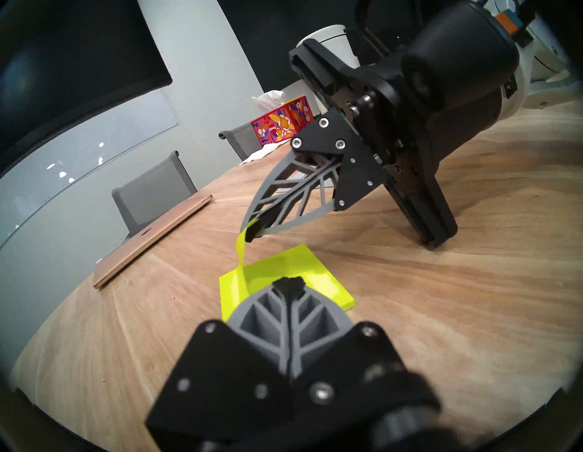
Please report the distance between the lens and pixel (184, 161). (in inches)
92.2 inches
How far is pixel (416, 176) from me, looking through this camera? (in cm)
11.5 centimeters
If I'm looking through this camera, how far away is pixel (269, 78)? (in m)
1.175 meters
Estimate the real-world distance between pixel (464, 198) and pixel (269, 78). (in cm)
131.9 centimeters
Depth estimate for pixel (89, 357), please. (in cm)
19.0 centimeters
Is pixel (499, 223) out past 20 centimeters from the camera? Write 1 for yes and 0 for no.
0
